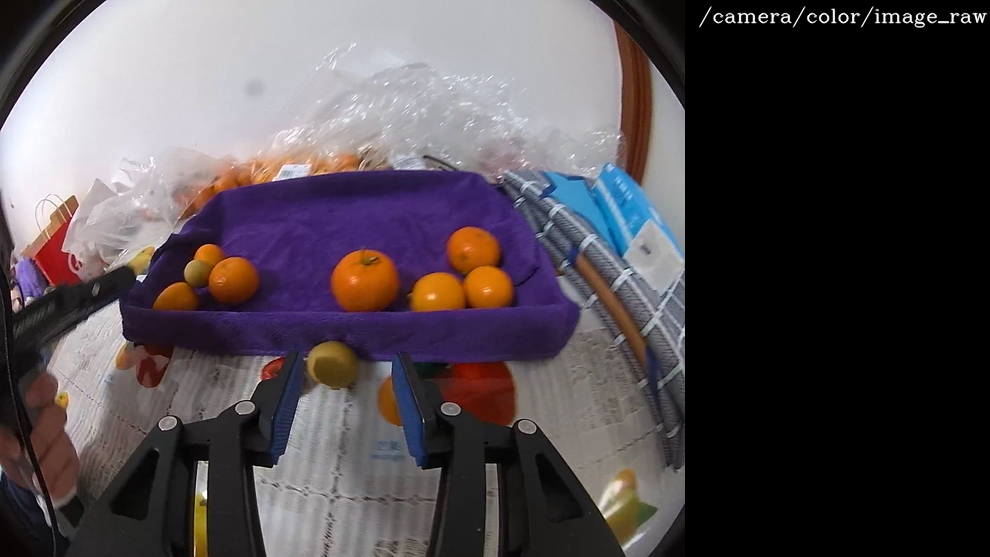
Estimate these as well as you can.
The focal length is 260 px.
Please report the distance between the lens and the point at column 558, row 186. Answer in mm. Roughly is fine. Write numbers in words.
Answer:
two hundred two millimetres
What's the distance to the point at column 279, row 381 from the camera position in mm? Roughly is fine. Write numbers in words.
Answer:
ninety-two millimetres
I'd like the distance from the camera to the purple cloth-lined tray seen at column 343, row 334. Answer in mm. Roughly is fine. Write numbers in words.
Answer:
one hundred forty millimetres
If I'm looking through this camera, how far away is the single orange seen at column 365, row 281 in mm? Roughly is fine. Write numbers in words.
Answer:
one hundred fifty-five millimetres
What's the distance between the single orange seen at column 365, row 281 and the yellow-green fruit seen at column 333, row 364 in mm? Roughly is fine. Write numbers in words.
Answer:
fifty-two millimetres
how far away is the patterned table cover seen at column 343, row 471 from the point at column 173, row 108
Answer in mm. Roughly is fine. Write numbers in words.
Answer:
six hundred fifteen millimetres
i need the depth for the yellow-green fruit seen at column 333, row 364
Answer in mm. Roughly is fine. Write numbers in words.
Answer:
one hundred thirty-four millimetres
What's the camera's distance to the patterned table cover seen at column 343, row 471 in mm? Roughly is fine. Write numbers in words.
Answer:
one hundred eleven millimetres
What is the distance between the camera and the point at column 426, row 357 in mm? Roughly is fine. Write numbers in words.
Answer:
one hundred forty-three millimetres
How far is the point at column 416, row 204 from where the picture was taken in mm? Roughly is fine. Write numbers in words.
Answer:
two hundred sixty-seven millimetres
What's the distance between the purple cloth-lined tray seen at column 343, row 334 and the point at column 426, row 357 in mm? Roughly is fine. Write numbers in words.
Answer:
forty-nine millimetres
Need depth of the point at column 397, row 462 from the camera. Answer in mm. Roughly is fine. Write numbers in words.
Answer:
one hundred eleven millimetres
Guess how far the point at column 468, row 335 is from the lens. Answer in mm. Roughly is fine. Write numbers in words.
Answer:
one hundred thirty-one millimetres
